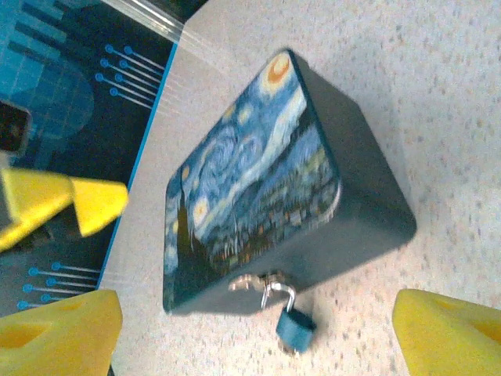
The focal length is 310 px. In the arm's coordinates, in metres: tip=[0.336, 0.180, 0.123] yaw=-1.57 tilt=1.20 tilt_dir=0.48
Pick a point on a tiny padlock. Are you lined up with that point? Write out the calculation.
Tiny padlock: at (296, 327)
Where the gripper would land if lowered straight down: (425, 326)
Gap right in the image ≈ -0.071 m
Gap up in the image ≈ 0.004 m
Image right, in the arm's axes = (cos(yaw), sin(yaw)) = (cos(-1.57), sin(-1.57)) = (0.001, -1.000)
Image up, in the arm's axes = (-sin(yaw), cos(yaw)) = (1.000, 0.001)
Move = gap right × image right + gap up × image up = -0.071 × (0.001, -1.000) + 0.004 × (1.000, 0.001) = (0.004, 0.071) m
Target = tip + move = (0.336, 0.180) + (0.004, 0.071) = (0.340, 0.251) m
Distance to move = √(0.004² + 0.071²) = 0.071 m
Lined up (within 0.02 m)? 0.071 ≥ 0.02, so no
